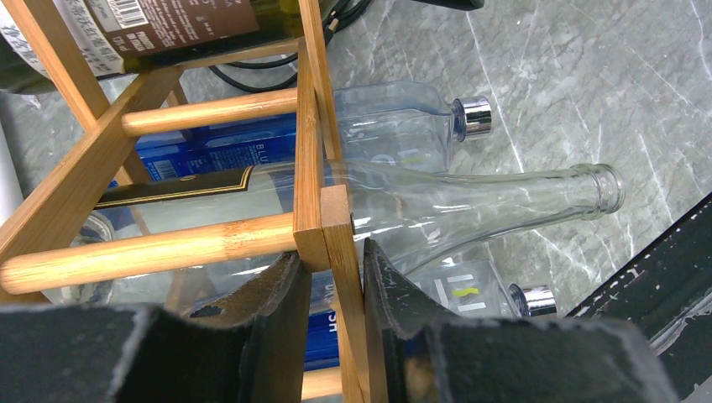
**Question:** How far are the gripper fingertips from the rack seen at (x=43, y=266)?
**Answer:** 99 millimeters.

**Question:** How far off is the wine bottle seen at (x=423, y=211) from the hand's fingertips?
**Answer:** 62 millimeters.

